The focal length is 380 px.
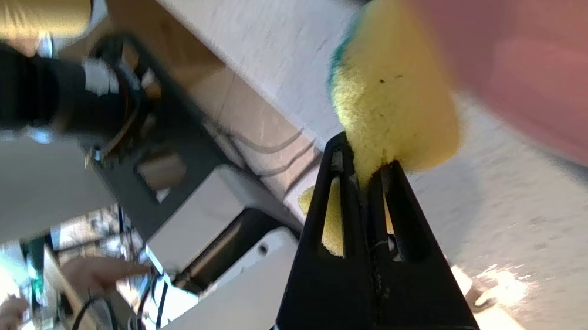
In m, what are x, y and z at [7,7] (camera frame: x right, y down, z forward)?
(-1.123, -0.620, 1.561)

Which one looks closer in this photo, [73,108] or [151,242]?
[73,108]

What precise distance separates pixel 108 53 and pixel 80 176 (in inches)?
55.35

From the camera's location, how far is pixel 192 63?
4.900 feet

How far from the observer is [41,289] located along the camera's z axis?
5.190 ft

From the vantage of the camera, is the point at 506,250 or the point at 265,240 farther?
the point at 265,240

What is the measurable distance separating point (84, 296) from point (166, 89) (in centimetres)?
133.7

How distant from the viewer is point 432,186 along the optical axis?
24.6 cm

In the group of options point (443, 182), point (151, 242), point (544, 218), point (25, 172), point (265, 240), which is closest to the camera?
point (544, 218)

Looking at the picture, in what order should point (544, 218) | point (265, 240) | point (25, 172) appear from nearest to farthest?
point (544, 218), point (265, 240), point (25, 172)

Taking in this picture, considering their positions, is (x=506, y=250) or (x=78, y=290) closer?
(x=506, y=250)

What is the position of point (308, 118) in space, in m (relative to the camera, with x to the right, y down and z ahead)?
(0.012, -0.036, 0.294)

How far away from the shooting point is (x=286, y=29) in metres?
0.286

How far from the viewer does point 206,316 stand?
24.4 cm

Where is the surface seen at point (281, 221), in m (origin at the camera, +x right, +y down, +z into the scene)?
(-0.012, 0.058, 0.392)

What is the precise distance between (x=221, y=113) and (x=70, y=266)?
2.849 ft

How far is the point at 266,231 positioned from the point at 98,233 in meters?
1.986

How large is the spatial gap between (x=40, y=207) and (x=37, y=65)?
4.518 feet

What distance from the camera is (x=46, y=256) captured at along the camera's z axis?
1.547 m

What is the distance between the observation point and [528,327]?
23.0 cm

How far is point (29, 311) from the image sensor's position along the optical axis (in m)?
1.583

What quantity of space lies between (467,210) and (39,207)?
1.651 m

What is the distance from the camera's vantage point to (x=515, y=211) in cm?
21.8
